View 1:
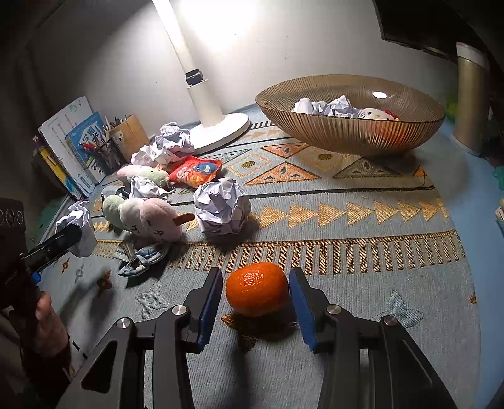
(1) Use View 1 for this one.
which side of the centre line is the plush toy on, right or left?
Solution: left
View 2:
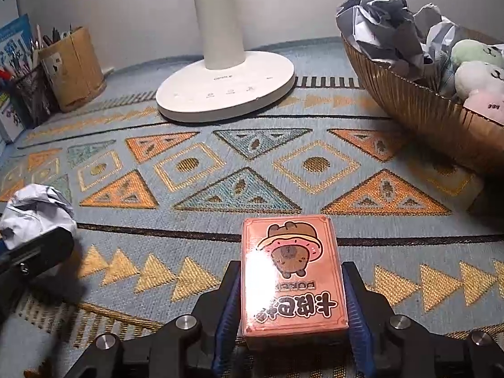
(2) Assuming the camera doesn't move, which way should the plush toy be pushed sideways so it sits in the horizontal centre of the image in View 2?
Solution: left
